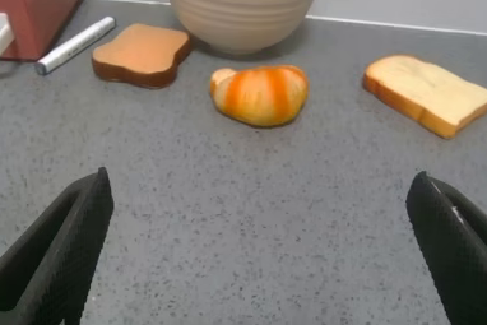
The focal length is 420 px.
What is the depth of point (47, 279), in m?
0.083
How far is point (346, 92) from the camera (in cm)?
49.0
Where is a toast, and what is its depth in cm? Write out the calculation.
Pixel: (422, 89)
Endpoints: (368, 68), (477, 118)
Size in the image = √((477 − 368)² + (118 − 68)²) = 120 px
True size ≈ 13.2 cm
Depth = focal length × true size ÷ size in the image = 420 × 13.2 ÷ 120 = 46.2 cm
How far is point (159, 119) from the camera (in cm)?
42.6
